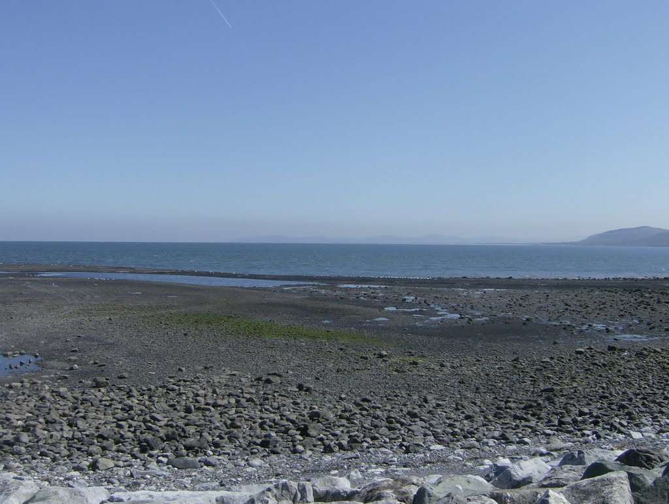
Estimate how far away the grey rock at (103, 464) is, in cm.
818.0
